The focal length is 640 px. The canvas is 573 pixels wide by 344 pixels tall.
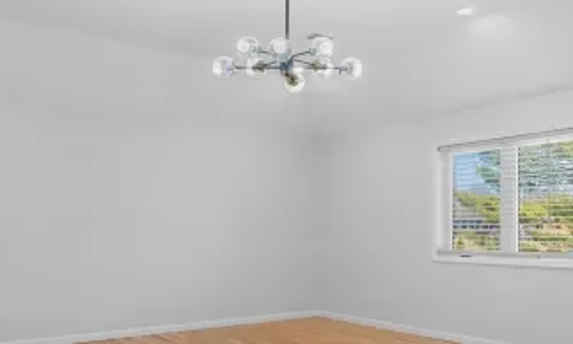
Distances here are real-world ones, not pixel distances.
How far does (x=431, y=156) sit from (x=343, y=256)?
1870 mm

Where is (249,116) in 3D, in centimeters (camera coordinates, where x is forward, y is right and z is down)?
(763, -42, -63)

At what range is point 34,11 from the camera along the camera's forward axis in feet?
17.2

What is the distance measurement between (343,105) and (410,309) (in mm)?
2459

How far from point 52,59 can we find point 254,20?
1.91 metres

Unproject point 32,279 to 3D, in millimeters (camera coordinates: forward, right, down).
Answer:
(6363, -2497, 1077)

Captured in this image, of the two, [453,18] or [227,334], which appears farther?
[227,334]

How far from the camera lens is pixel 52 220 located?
6509 mm

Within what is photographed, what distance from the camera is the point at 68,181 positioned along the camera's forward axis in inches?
261

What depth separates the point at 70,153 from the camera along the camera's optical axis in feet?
21.8

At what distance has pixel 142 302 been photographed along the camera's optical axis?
6976 mm

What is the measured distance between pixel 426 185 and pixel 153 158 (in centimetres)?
303

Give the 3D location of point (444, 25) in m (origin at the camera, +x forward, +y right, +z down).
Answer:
(5.43, 1.33, -1.21)

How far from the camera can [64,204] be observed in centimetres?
659

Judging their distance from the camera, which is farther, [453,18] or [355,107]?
[355,107]

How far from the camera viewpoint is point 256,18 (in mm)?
5349

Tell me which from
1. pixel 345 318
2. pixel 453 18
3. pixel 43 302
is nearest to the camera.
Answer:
pixel 453 18

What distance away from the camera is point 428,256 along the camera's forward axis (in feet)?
22.4

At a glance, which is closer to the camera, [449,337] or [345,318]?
[449,337]

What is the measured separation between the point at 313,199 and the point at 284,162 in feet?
2.08

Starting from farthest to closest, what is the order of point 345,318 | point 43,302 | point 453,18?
1. point 345,318
2. point 43,302
3. point 453,18

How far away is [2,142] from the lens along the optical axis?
6319 millimetres

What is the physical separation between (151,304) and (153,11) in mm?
3310
